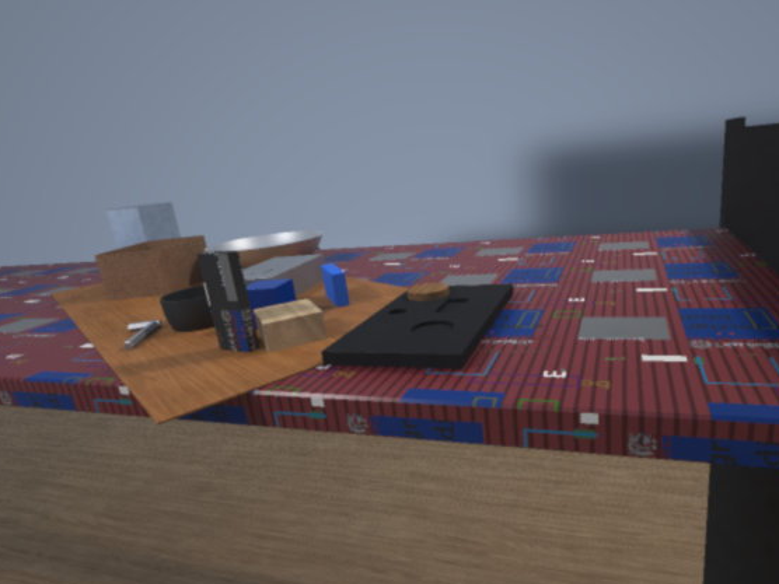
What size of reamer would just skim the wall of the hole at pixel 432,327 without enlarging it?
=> 3 centimetres.
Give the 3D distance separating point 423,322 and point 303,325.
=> 10 centimetres.
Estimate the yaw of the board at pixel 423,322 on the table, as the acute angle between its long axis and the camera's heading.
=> 25 degrees.
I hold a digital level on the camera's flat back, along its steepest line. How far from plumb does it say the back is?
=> 13 degrees.
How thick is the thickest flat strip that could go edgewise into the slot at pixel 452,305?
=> 2 centimetres.
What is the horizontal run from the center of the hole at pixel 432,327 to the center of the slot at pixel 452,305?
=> 6 centimetres.
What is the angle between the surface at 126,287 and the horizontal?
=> 90 degrees.
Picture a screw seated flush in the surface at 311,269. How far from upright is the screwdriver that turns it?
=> 89 degrees.
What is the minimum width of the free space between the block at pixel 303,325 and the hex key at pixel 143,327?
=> 11 centimetres.
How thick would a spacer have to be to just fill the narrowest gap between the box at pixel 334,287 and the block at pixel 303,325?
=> 5 centimetres.
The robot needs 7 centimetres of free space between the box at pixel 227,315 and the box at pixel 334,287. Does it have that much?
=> Yes.
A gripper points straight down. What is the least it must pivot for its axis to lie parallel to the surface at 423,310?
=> 90 degrees.
